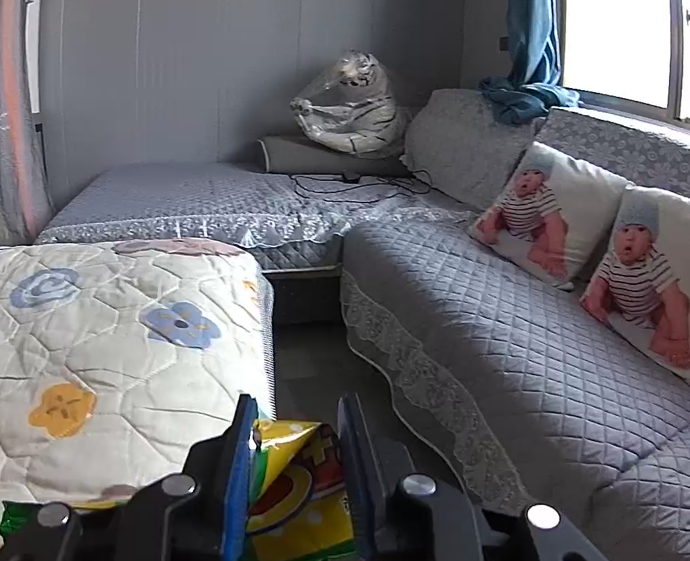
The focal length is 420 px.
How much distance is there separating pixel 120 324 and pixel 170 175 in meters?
1.430

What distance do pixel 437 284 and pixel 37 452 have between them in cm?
78.0

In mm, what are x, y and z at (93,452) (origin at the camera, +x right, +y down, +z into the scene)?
(-175, 121, 235)

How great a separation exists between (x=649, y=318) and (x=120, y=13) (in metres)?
2.320

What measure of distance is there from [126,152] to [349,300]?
1.439 meters

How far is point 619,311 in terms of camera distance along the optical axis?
79.5cm

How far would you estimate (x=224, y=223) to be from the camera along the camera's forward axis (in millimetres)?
1150

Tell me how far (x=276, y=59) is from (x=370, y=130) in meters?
0.602

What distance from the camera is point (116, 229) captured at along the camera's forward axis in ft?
3.431

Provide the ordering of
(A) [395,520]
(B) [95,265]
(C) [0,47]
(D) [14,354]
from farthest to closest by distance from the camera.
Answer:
(C) [0,47] > (B) [95,265] > (D) [14,354] > (A) [395,520]

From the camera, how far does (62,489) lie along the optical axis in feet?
0.659

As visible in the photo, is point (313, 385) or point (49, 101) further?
point (49, 101)

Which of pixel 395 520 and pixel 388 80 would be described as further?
pixel 388 80

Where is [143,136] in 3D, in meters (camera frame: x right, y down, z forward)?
(-0.977, -0.731, 1.806)

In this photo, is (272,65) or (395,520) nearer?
(395,520)

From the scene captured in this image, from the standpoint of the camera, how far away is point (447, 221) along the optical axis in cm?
135.3

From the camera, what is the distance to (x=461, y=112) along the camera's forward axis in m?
1.740

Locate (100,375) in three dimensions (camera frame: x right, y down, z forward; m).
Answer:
(-0.210, 0.081, 0.309)

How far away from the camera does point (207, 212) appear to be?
1.176m

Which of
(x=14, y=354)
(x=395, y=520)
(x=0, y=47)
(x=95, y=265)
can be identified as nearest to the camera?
(x=395, y=520)

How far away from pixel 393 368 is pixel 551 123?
1.065m

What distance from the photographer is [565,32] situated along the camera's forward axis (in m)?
1.534

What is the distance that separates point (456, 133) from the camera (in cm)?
169.8
